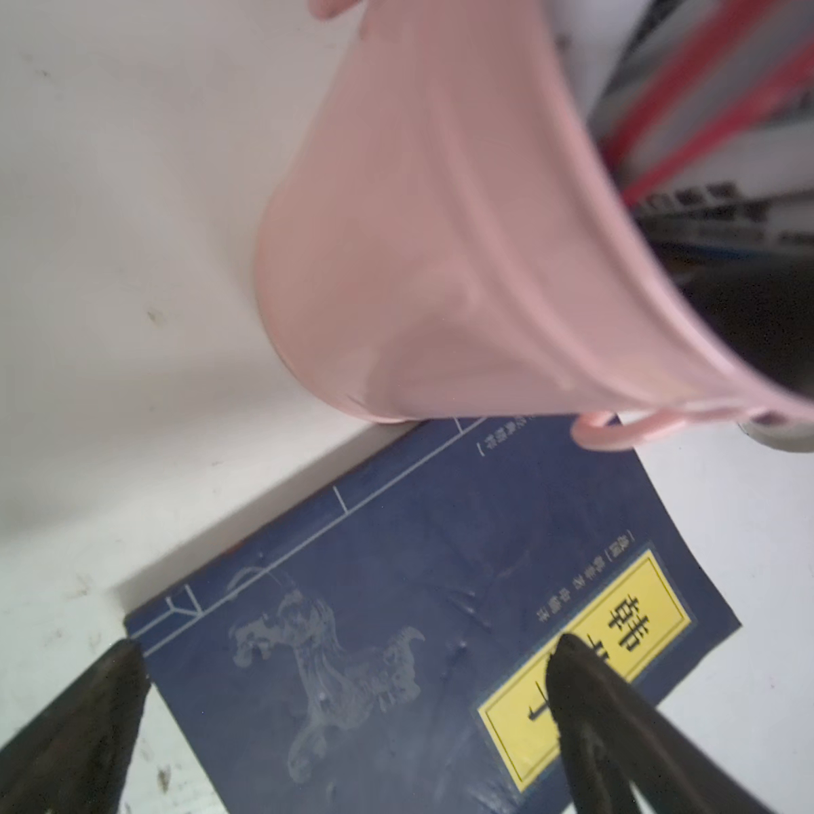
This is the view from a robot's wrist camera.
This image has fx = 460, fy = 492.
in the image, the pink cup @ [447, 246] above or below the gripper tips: Above
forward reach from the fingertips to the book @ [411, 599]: 2 inches
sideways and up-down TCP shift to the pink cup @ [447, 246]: 1 inch to the right, 3 inches up
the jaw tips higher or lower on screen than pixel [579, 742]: Higher
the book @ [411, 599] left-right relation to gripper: Right
